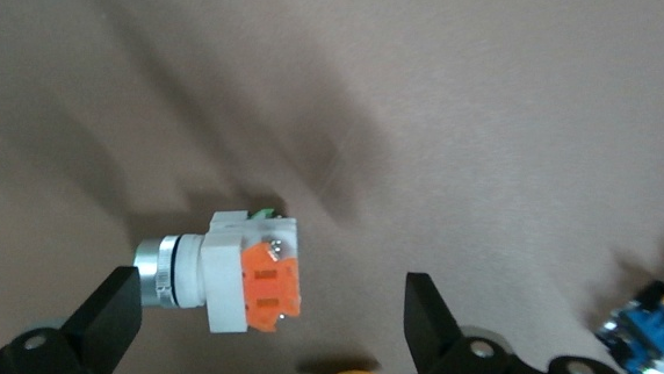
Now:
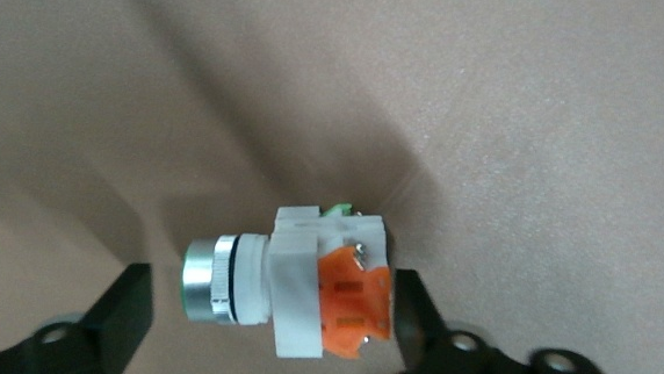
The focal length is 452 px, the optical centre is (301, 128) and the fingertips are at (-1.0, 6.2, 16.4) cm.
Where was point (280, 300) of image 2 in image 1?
[212, 287]
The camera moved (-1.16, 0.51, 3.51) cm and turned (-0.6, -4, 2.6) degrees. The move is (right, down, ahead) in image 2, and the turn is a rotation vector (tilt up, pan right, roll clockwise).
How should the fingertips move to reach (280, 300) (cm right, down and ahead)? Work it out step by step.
Match in image 1: (212, 287)
Lens distortion: small
Without the rotation = (212, 287) rotated by (0.6, 4, -2.6) degrees = (252, 283)
Parallax in x = 252 - 280 = -28 px
Pixels from centre = 252 - 301 = -49 px
Depth = (focal length × move right - pixels from centre × move ahead) / parallax = (452 × (-1.16) - (-49) × 3.51) / (-28) = (-524.32 - (-171.99)) / (-28) = -352.33 / (-28) = 12.6 cm
Right of the camera = (x - centre x) × depth / focal length = (280 - 301) × 12.6 / 452 = -0.6 cm
Down from the camera = (y - centre y) × depth / focal length = (300 - 128) × 12.6 / 452 = 4.8 cm
From the fingertips = (right, down, depth) - fingertips = (-0.6, 4.8, 12.6) - (-1.0, 6.2, 16.4) = (0.4, -1.4, -3.8) cm
Between the fingers? maybe
